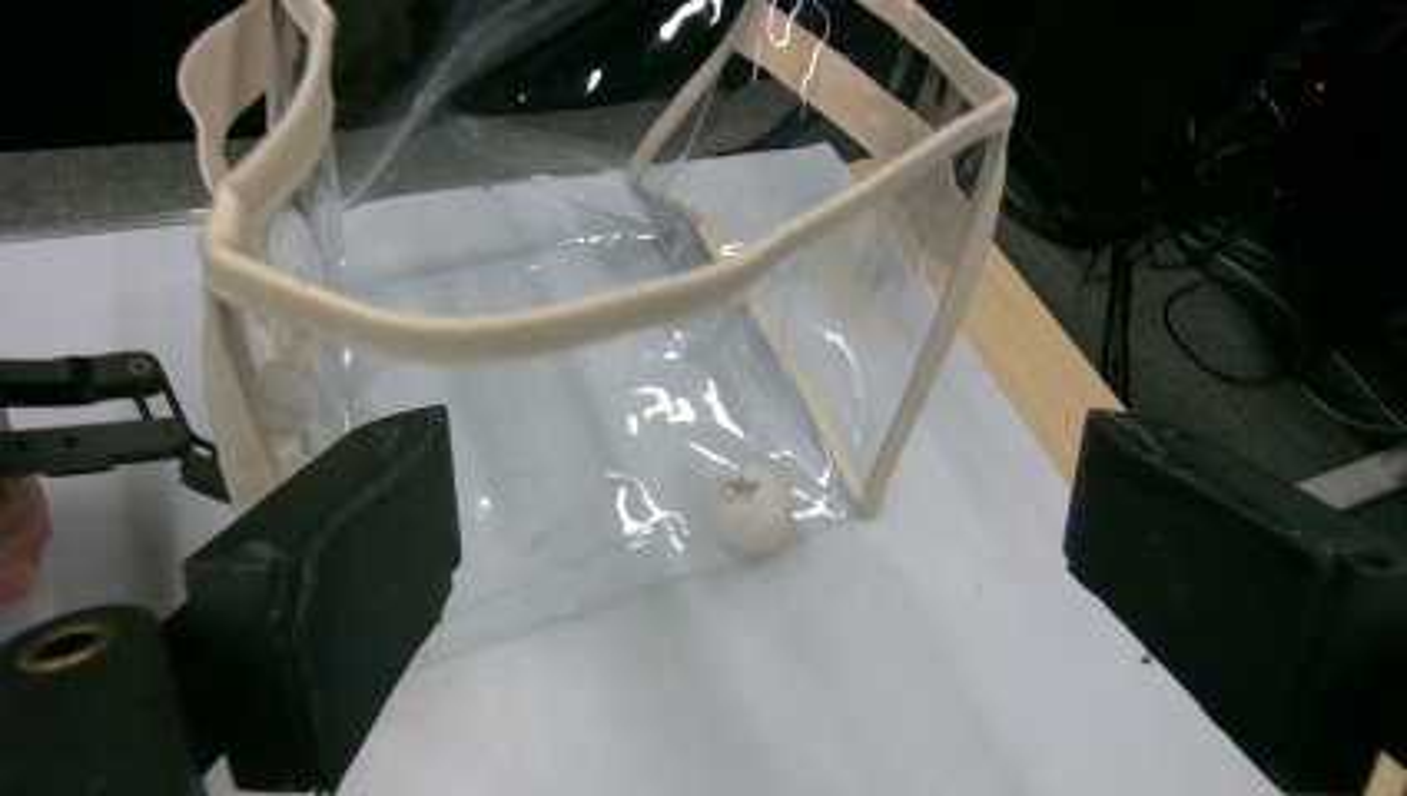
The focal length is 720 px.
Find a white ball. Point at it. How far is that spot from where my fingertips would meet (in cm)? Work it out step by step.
Where the fingertips would meet: at (759, 439), depth ≈ 11.2 cm
White ball: at (748, 509), depth ≈ 31.7 cm
Forward = object depth − fingertip depth = 31.7 − 11.2 = 20.5 cm
Right of the fingertips ≈ 1.1 cm
Down from the fingertips ≈ 4.3 cm
Straight-line distance = √(forward² + right² + down²) = √(20.5² + 1.1² + 4.3²) = 21.0 cm
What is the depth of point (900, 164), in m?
0.177
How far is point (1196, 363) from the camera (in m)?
1.378
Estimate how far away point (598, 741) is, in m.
0.281
